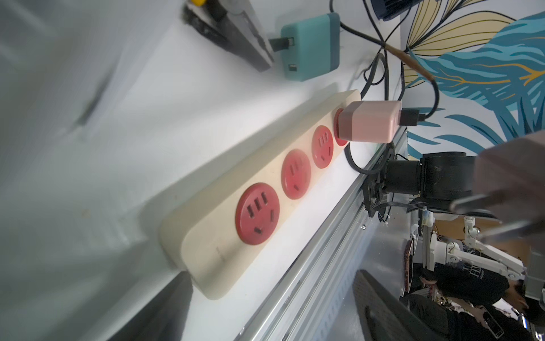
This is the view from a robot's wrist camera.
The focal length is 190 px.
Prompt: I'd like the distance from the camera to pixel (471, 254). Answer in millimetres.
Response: I'd estimate 1010 millimetres.

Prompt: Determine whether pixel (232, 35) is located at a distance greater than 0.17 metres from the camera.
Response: No

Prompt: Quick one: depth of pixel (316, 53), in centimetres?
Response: 15.8 centimetres or so.

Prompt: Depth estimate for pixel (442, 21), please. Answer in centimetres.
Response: The camera is 48.0 centimetres from pixel (442, 21).

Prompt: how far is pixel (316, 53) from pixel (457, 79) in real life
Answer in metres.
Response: I'd say 0.592 metres.

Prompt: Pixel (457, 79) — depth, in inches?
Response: Its depth is about 20.0 inches.

